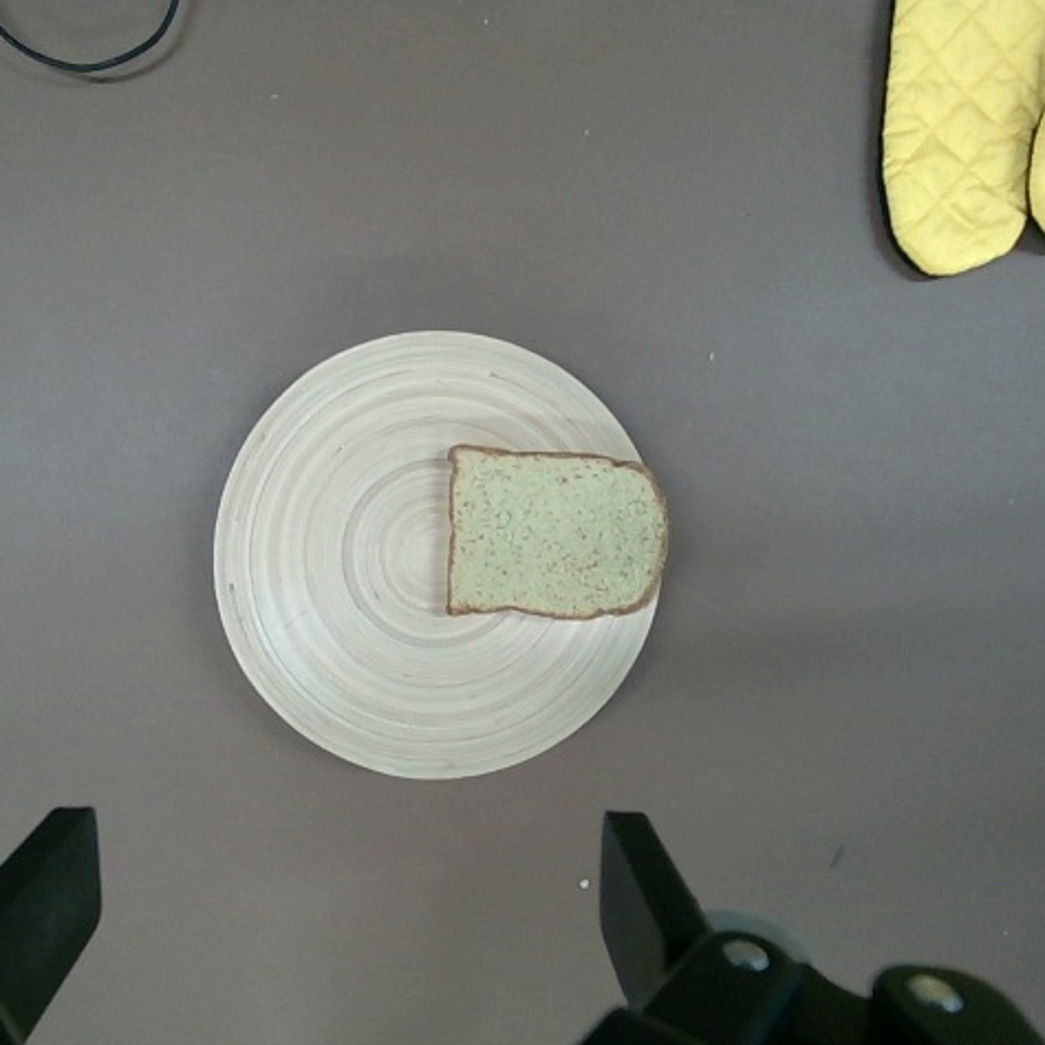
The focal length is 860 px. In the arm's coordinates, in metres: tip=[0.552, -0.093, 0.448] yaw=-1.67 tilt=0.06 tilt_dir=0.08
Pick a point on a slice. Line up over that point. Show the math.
Slice: at (561, 534)
Spot straight below the gripper: (397, 607)
Gap right in the image ≈ 0.110 m
Gap up in the image ≈ 0.050 m
Image right, in the arm's axes = (cos(yaw), sin(yaw)) = (cos(-1.67), sin(-1.67)) = (-0.099, -0.995)
Image up, in the arm's axes = (-sin(yaw), cos(yaw)) = (0.995, -0.099)
Move = gap right × image right + gap up × image up = 0.110 × (-0.099, -0.995) + 0.050 × (0.995, -0.099) = (0.039, -0.114) m
New position = tip + move = (0.552, -0.093) + (0.039, -0.114) = (0.591, -0.207) m
Distance to move = √(0.039² + (-0.114)²) = 0.120 m
Lined up to begin with (within 0.02 m)? 0.120 ≥ 0.02, so no
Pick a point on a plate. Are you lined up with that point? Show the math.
Plate: at (336, 519)
Spot straight below the gripper: (397, 607)
Gap right in the image ≈ -0.041 m
Gap up in the image ≈ 0.063 m
Image right, in the arm's axes = (cos(yaw), sin(yaw)) = (cos(-1.67), sin(-1.67)) = (-0.099, -0.995)
Image up, in the arm's axes = (-sin(yaw), cos(yaw)) = (0.995, -0.099)
Move = gap right × image right + gap up × image up = -0.041 × (-0.099, -0.995) + 0.063 × (0.995, -0.099) = (0.067, 0.035) m
New position = tip + move = (0.552, -0.093) + (0.067, 0.035) = (0.619, -0.058) m
Distance to move = √(0.067² + 0.035²) = 0.076 m
Lined up (within 0.02 m)? 0.076 ≥ 0.02, so no
